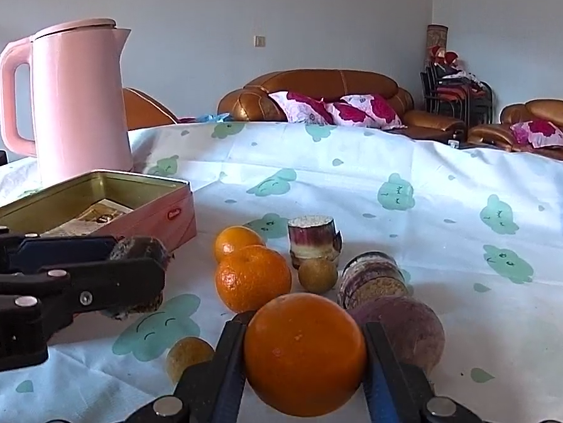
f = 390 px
1. With a barrier placed midway between the small yellow fruit @ (318,275) and the purple beet, which side of it in the image, left or right, would the arm reach to grab the small yellow fruit @ (318,275)?
left
2. To stretch a string straight from the camera to one object, which needs the shorter string, the small yellow fruit @ (318,275) or the purple beet?
the purple beet
3. By the rule that equal-sized things look smaller with distance, which of two equal-sized objects at these positions would seem smallest, the orange @ (304,349) or the purple beet?
the purple beet
4. Which half of the frame is the worse place to drop a tool that must not touch the purple beet, left or right?
right
